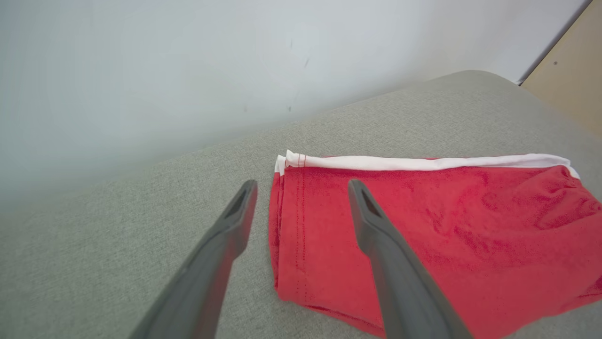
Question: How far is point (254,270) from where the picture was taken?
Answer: 17.0 cm

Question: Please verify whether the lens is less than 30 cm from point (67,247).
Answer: yes

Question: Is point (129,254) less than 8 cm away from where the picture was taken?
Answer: no

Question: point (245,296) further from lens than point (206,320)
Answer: yes

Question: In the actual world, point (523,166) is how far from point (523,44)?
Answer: 70.6 cm

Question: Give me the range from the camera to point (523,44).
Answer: 67.1 cm

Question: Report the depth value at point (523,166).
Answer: 25.6 cm

